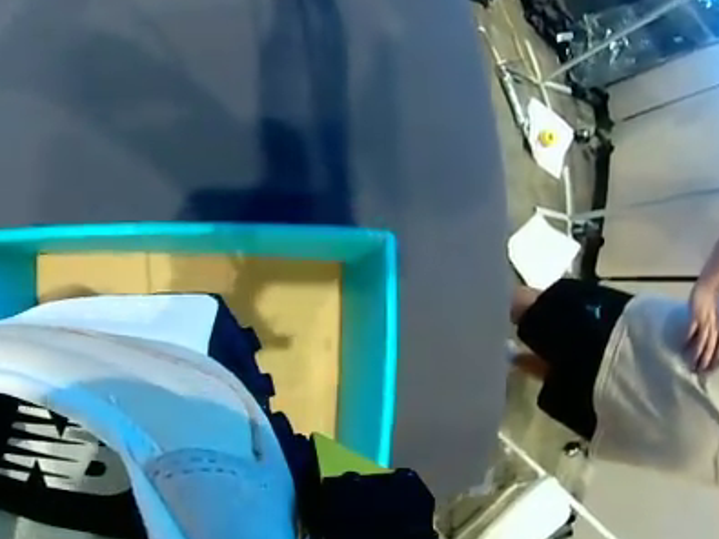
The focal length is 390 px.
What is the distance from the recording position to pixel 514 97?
1475 mm

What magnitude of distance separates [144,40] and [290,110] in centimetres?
21.8

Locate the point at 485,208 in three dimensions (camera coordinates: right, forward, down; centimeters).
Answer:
(17.1, 49.5, -8.1)

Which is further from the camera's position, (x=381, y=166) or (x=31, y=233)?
(x=381, y=166)

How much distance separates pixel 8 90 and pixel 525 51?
197.4cm

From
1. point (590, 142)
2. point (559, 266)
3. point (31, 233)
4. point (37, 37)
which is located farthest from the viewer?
point (590, 142)

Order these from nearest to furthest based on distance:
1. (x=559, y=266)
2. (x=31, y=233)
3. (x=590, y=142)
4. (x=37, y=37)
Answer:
(x=31, y=233), (x=37, y=37), (x=559, y=266), (x=590, y=142)

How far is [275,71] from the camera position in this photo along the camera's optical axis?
16.55 inches

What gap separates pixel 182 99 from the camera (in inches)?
15.19

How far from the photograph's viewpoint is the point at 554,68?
161.1cm

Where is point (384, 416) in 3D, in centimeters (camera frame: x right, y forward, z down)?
(2.4, 29.8, 11.8)

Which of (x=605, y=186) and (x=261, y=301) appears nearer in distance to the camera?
(x=261, y=301)

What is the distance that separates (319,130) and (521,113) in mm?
1401

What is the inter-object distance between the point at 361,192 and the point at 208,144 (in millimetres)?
184

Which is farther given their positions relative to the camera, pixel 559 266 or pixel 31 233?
pixel 559 266

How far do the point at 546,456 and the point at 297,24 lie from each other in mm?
1909

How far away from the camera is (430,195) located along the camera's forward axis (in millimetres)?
470

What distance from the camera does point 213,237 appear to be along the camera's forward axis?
0.280 meters

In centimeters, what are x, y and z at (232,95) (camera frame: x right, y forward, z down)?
(-14.2, 40.3, -20.8)

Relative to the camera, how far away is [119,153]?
14.26 inches

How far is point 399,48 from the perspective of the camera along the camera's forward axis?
472mm

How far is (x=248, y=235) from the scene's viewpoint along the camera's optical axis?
0.276 meters
